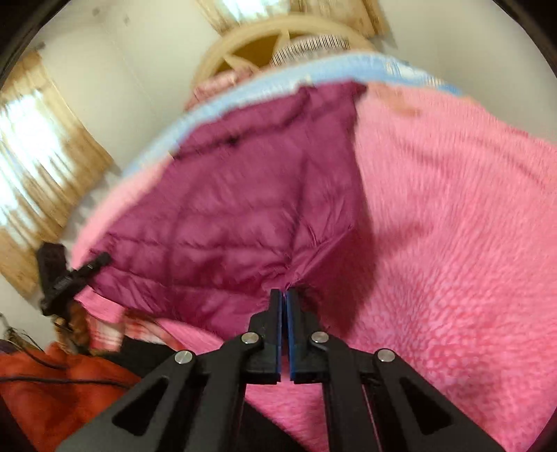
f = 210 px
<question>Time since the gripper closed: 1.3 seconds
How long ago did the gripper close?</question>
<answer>1.3 seconds</answer>
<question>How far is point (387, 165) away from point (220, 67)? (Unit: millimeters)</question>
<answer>2147 millimeters</answer>
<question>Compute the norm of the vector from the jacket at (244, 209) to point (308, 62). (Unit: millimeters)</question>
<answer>1221 millimeters</answer>
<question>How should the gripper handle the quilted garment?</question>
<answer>Pinch the fabric edge gently</answer>
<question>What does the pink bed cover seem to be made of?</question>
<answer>It seems to be made of soft, fluffy fabric.</answer>
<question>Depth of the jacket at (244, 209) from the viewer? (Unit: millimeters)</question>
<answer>214 millimeters</answer>
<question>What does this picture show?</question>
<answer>A black gripper reaches toward a maroon quilted garment spread out on a bed with a fluffy pink cover, while another black gripper is at the left.</answer>
